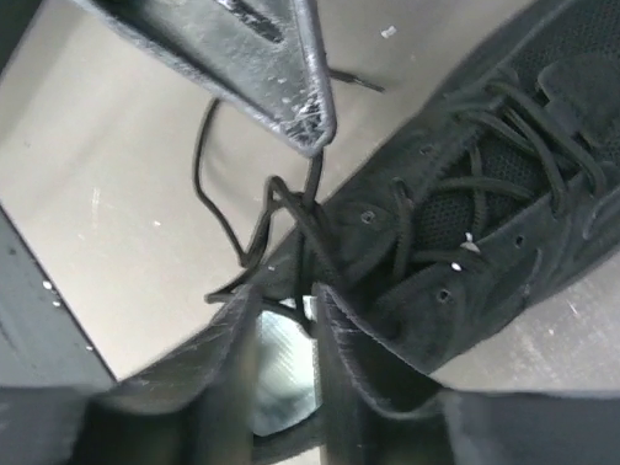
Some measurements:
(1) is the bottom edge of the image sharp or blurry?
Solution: blurry
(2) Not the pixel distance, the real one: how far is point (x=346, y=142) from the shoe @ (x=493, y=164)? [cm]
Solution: 11.0 cm
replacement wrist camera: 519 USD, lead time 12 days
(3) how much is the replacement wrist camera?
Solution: 519 USD
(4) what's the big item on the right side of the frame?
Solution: a black lace-up shoe
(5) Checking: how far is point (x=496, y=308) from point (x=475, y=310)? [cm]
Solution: 1.3 cm
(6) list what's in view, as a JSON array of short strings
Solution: ["black shoe", "black shoelaces", "dark metal gripper part", "blurry dark object along the bottom edge", "light grey surface"]
